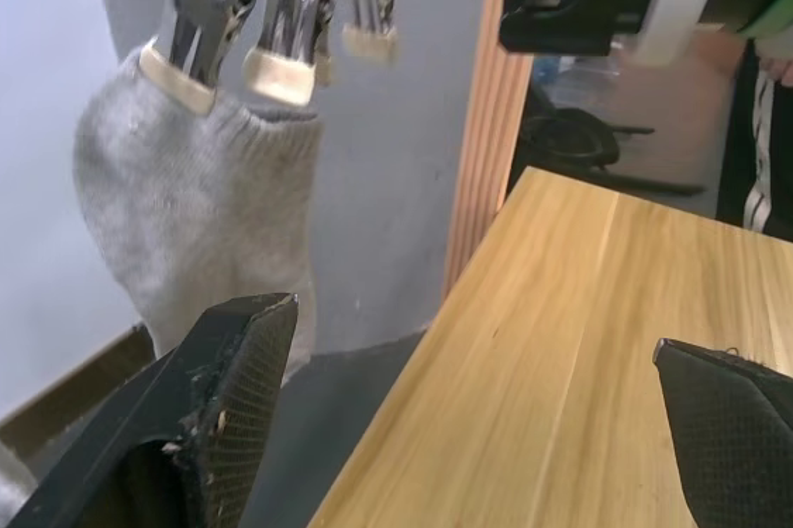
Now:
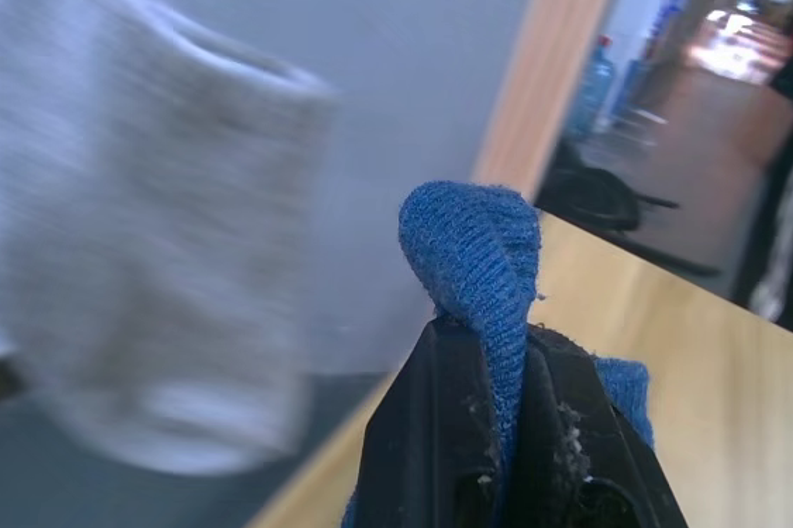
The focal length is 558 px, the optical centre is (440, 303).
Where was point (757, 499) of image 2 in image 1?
hidden
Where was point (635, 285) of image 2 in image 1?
[617, 219]
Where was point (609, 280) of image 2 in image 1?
[594, 218]
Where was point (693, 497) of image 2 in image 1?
hidden
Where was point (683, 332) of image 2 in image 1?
[663, 250]
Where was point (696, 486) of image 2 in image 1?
hidden
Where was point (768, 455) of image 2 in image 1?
[744, 335]
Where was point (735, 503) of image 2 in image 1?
hidden
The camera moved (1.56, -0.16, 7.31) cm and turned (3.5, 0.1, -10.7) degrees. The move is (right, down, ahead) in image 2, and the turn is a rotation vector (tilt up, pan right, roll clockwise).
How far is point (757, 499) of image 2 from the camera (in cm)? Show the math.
Match in image 1: hidden, so can't triangulate
Depth by eye ~ 29.5 cm
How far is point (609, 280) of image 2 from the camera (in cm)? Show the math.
Match in image 1: (594, 218)
Lens distortion: small
Corrected for the turn = (594, 218) rotated by (-3.5, -0.1, 10.7) degrees = (602, 282)
Shift in x = 602 - 609 = -7 px, too small to triangulate
Depth by eye ~ 41.7 cm
